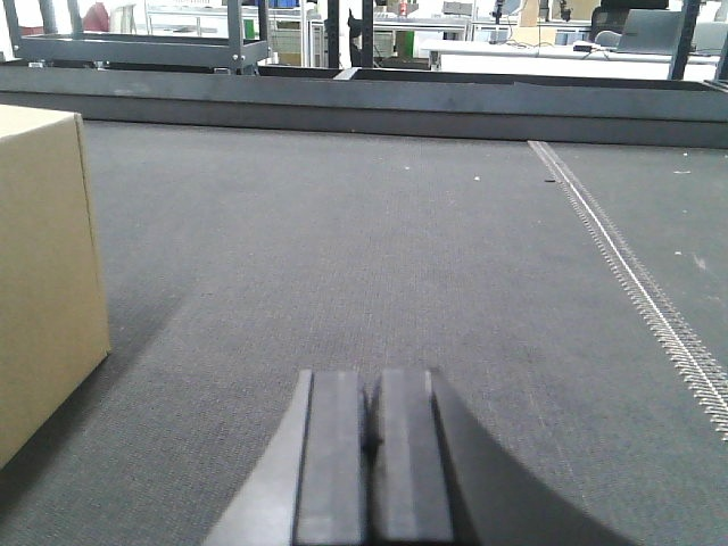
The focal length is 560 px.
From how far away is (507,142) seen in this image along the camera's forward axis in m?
0.872

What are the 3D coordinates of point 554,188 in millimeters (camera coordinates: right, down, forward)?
(231, -81, 682)

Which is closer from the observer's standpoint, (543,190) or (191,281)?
(191,281)

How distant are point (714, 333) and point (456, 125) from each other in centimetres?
55.6

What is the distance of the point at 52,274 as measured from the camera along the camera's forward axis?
0.977ft

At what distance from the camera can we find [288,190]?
0.648 metres

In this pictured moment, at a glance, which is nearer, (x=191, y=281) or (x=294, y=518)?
(x=294, y=518)

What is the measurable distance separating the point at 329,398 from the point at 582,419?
26.3 centimetres

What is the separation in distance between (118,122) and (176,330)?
2.145ft

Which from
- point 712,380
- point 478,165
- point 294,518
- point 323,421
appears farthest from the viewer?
point 478,165

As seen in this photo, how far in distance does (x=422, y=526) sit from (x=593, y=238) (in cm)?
53.0

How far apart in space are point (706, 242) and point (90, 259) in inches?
21.22

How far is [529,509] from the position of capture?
0.232 ft

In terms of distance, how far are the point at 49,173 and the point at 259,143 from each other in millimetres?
551

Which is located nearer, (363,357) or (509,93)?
(363,357)

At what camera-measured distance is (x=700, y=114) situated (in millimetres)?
857

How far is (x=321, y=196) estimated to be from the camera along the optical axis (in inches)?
24.92

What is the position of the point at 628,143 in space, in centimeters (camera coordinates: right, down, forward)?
(41.0, -17.3, 87.7)

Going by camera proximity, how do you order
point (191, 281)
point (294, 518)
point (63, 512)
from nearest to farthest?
point (294, 518), point (63, 512), point (191, 281)

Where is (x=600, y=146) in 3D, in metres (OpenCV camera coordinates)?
(0.362, -0.167, 0.866)

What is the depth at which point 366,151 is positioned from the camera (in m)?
0.805

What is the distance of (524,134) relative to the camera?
0.881 m

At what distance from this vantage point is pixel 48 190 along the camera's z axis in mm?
289
